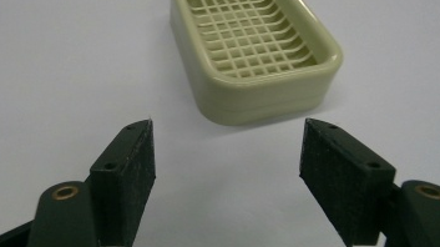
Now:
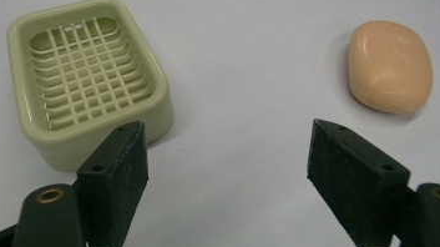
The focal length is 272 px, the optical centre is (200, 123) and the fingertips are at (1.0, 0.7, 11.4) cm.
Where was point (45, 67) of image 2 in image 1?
[199, 23]
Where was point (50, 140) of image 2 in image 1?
[226, 83]
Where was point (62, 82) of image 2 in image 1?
[219, 38]
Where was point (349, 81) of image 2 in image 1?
out of view
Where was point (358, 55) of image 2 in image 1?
out of view
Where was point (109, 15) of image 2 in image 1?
out of view
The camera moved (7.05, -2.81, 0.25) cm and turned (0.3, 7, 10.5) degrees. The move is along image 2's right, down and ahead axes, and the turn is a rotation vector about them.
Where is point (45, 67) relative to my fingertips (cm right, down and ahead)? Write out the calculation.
Match in image 1: (199, 23)
Lens distortion: small
Without the rotation = (199, 23) rotated by (-0.3, -7, -10.5) degrees = (147, 28)
Disparity in x = 147 − 45 = 102 px
Pixels from centre = 147 − 200 = -53 px
Depth = (focal length × move right − pixels from centre × move ahead) / disparity = (272 × 7.05 − (-53) × 0.25) / 102 = (1917.6 − (-13.25)) / 102 = 1930.85 / 102 = 18.9 cm
Right of the camera = (x − centre x) × depth / focal length = (45 − 200) × 18.9 / 272 = -10.8 cm
Down from the camera = (y − centre y) × depth / focal length = (67 − 123) × 18.9 / 272 = -3.9 cm
Offset = (right, down, depth) − fingertips = (-10.8, -3.9, 18.9) − (1.0, 0.7, 11.4) = (-11.8, -4.6, 7.5) cm
Between the fingers? no
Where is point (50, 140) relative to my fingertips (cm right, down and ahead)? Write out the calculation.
Match in image 1: (226, 83)
Lens distortion: small
Without the rotation = (226, 83) rotated by (-0.3, -7, -10.5) degrees = (185, 84)
Disparity in x = 185 − 50 = 135 px
Pixels from centre = 185 − 200 = -15 px
Depth = (focal length × move right − pixels from centre × move ahead) / disparity = (272 × 7.05 − (-15) × 0.25) / 135 = (1917.6 − (-3.75)) / 135 = 1921.35 / 135 = 14.2 cm
Right of the camera = (x − centre x) × depth / focal length = (50 − 200) × 14.2 / 272 = -7.8 cm
Down from the camera = (y − centre y) × depth / focal length = (140 − 123) × 14.2 / 272 = 0.9 cm
Offset = (right, down, depth) − fingertips = (-7.8, 0.9, 14.2) − (1.0, 0.7, 11.4) = (-8.8, 0.2, 2.8) cm
Between the fingers? no
